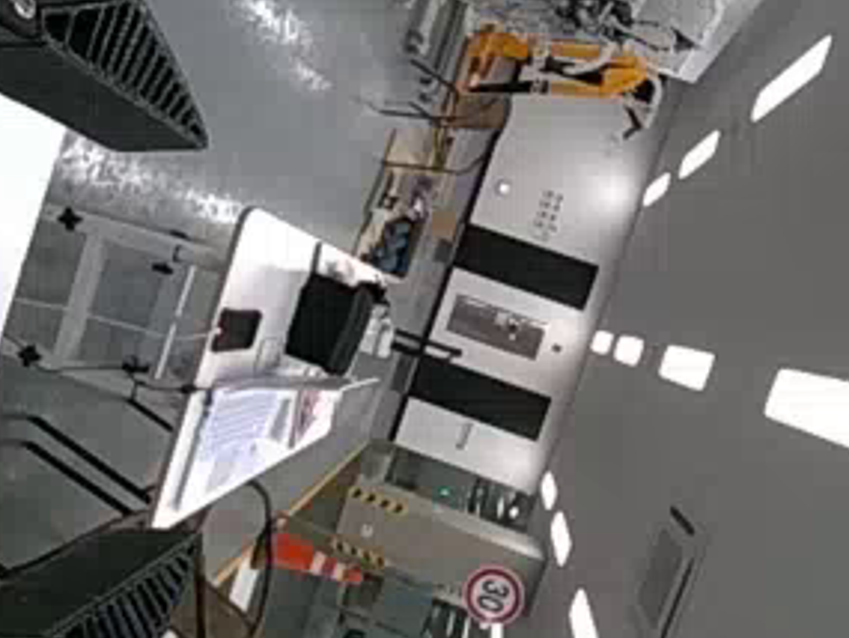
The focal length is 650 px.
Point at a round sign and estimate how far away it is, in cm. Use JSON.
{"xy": [493, 588], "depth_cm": 512.5}
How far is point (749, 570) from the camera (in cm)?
315.7
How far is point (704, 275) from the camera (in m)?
5.374
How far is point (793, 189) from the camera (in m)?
4.170
